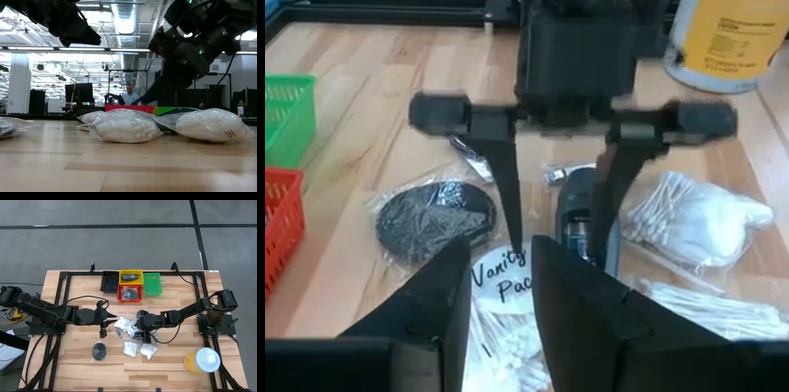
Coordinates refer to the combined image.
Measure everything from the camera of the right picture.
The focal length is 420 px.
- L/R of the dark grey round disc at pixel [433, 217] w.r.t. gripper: left
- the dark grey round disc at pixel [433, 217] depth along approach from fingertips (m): 0.212
